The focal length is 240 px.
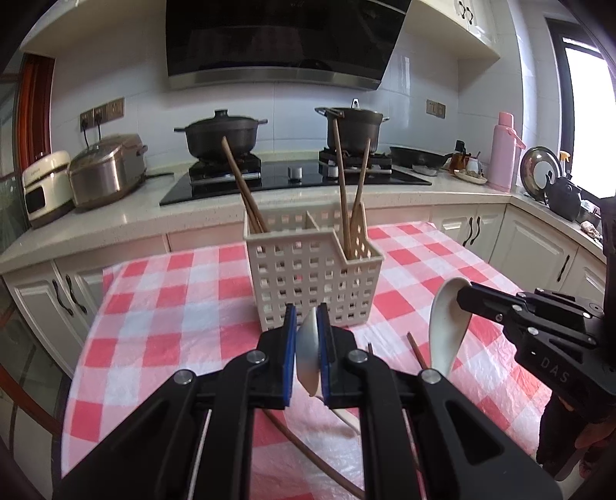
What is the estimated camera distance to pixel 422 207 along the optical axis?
2.099ft

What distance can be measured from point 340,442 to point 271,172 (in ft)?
2.323

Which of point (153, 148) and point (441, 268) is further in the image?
point (153, 148)

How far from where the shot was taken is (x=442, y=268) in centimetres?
43.1

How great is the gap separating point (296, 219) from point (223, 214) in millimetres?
229

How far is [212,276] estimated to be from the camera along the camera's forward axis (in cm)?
40.4

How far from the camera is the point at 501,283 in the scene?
37.4cm

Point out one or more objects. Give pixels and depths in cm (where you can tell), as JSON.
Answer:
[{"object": "kitchen counter", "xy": [116, 219], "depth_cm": 41.6}, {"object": "pink flask", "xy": [503, 154]}, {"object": "white ceramic spoon", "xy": [308, 352], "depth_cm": 11.8}, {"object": "red-and-white checked cloth", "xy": [173, 308], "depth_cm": 32.6}, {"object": "white perforated utensil basket", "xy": [314, 269], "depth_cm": 24.2}]

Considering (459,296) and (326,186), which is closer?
(459,296)

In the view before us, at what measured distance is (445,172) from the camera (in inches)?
39.63

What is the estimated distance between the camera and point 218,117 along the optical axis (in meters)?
0.590

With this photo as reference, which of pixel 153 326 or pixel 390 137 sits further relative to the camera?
pixel 390 137

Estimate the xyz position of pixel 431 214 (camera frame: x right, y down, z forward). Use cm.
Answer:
(39.7, -12.4, 68.1)

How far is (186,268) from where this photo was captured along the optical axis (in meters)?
0.425

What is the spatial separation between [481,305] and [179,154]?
109.0cm

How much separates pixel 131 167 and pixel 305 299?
2.447ft

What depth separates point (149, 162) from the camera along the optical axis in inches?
32.21

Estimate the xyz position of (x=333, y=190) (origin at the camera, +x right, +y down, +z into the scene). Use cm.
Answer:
(6.3, -14.7, 54.9)
